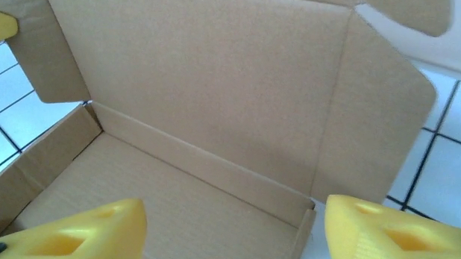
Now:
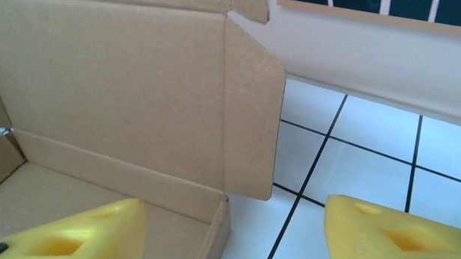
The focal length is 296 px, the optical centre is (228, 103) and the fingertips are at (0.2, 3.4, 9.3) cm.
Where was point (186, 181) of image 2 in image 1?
[268, 179]
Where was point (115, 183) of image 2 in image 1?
[190, 167]
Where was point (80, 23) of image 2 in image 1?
[162, 5]
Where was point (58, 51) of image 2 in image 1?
[136, 34]
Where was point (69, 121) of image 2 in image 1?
[147, 103]
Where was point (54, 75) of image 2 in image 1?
[131, 57]
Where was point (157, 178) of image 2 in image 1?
[234, 170]
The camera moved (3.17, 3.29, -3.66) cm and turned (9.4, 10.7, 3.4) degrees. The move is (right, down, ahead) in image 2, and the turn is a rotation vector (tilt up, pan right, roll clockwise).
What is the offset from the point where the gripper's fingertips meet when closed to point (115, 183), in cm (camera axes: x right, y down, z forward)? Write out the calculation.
Match in image 1: (190, 167)
Lens distortion: small
Corrected for the turn = (190, 167) rotated by (-9.4, -10.7, -3.4) degrees = (134, 229)
Disparity in y = 229 - 183 = 46 px
Pixels from centre = 229 - 103 = 126 px
Depth = (focal length * move down - pixels from centre * move ahead) / disparity = (296 * 3.29 - 126 * (-3.66)) / 46 = (973.84 - (-461.16)) / 46 = 1435 / 46 = 31.2 cm
Right of the camera = (x - centre x) * depth / focal length = (115 - 228) * 31.2 / 296 = -11.9 cm
Down from the camera = (y - centre y) * depth / focal length = (183 - 103) * 31.2 / 296 = 8.4 cm
From the fingertips = (right, down, depth) - fingertips = (-11.9, 8.4, 31.2) - (0.2, 3.4, 9.3) = (-12.1, 5.0, 21.9) cm
Is that point where the fingertips would close? no
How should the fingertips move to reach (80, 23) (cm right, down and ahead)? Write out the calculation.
Match in image 1: (162, 5)
Lens distortion: small
Corrected for the turn = (162, 5) rotated by (-9.4, -10.7, -3.4) degrees = (100, 58)
Disparity in y = 58 - 23 = 35 px
Pixels from centre = 58 - 103 = -45 px
Depth = (focal length * move down - pixels from centre * move ahead) / disparity = (296 * 3.29 - (-45) * (-3.66)) / 35 = (973.84 - 164.7) / 35 = 809.14 / 35 = 23.1 cm
Right of the camera ≈ -11.7 cm
Down from the camera ≈ -6.3 cm
From the fingertips = (right, down, depth) - fingertips = (-11.7, -6.3, 23.1) - (0.2, 3.4, 9.3) = (-11.9, -9.7, 13.8) cm
Is that point where the fingertips would close? no
